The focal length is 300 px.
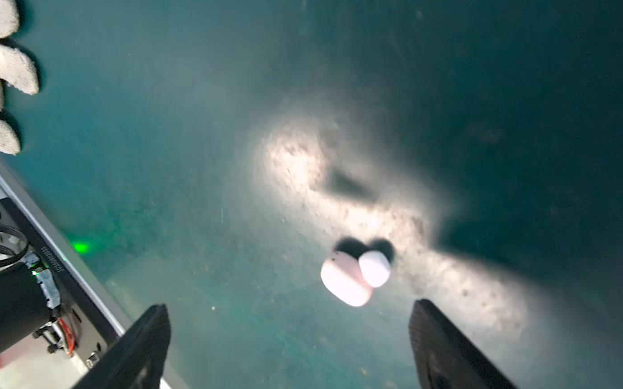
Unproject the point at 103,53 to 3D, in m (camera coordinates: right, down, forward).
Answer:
(-0.128, -0.081, 0.164)

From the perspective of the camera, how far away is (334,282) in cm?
13.4

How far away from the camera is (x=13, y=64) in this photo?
20.2cm

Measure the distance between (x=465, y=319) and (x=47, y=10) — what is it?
291 millimetres

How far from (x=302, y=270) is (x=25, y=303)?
281 millimetres

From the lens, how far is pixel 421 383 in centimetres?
9.8

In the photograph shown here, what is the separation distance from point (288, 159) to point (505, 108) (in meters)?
0.080

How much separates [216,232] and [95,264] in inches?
6.25

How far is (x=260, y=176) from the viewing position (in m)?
0.144

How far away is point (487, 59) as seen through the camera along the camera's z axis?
9.3 cm

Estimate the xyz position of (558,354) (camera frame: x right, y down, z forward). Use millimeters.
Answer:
(80, 48, 117)

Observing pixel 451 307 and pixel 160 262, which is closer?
pixel 451 307

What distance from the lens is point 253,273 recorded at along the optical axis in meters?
0.168

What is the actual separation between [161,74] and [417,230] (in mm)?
144

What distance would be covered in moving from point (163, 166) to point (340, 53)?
123 mm

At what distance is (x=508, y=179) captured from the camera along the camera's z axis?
103 millimetres

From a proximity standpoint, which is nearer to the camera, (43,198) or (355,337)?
(355,337)

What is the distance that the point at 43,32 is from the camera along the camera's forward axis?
7.22 inches

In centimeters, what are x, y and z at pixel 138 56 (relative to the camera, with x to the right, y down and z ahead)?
(-9.8, -7.3, 15.2)

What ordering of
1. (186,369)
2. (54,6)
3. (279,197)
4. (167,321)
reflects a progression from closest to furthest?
(167,321) < (279,197) < (54,6) < (186,369)

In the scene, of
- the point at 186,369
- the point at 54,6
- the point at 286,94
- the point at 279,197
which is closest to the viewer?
the point at 286,94

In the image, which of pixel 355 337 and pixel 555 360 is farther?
pixel 355 337

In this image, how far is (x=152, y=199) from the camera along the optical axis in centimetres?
18.8
